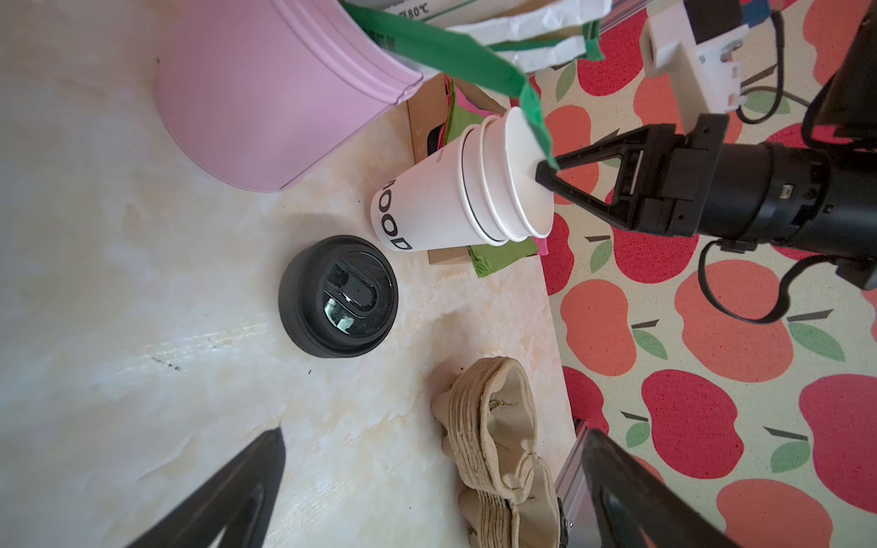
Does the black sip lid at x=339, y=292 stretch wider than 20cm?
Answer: No.
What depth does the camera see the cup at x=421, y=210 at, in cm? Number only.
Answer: 24.3
